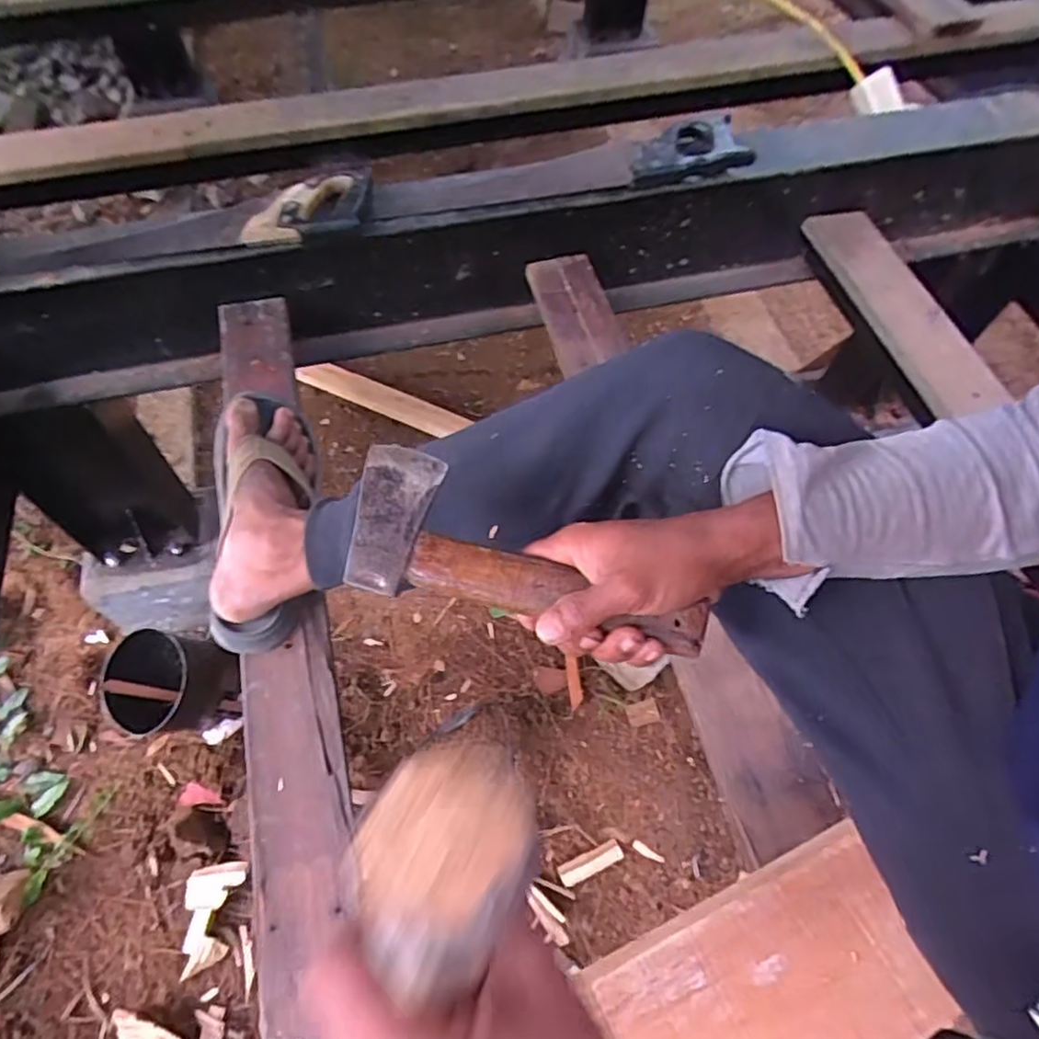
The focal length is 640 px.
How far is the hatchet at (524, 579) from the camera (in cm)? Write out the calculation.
Edges: (351, 536), (708, 609)
Actual size ≈ 23.2 cm
Apparent size = √((708 − 351)² + (609 − 536)²) = 364 px
Distance = focal length × actual size / apparent size = 640 × 23.2 / 364 = 40.8 cm
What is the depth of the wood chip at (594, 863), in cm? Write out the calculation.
Edges: (559, 880), (621, 847)
Actual size ≈ 13.2 cm
Apparent size = √((621 − 559)² + (880 − 847)²) = 70 px
Distance = focal length × actual size / apparent size = 640 × 13.2 / 70 = 120.7 cm
